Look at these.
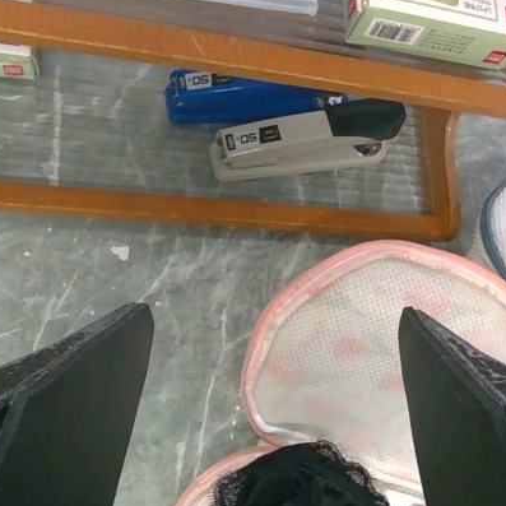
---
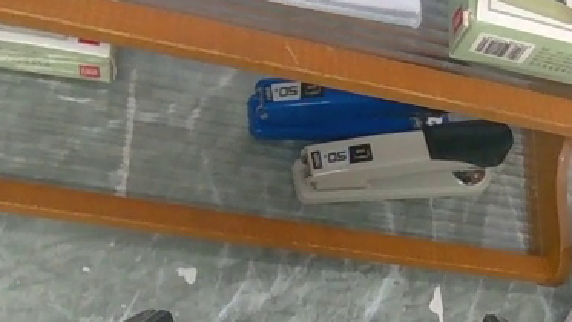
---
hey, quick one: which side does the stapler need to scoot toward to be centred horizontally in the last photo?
Left
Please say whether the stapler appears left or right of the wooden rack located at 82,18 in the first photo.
Right
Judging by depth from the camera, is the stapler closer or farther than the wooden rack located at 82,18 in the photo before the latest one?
Farther
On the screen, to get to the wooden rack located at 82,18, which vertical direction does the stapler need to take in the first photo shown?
Up
